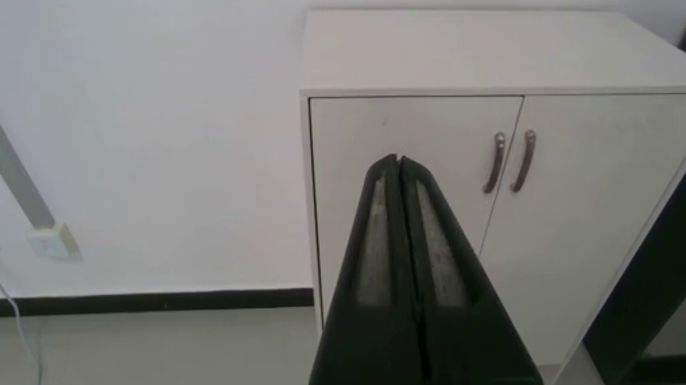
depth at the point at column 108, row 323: 46.0 inches
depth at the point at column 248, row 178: 36.7 inches
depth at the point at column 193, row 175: 36.3 inches
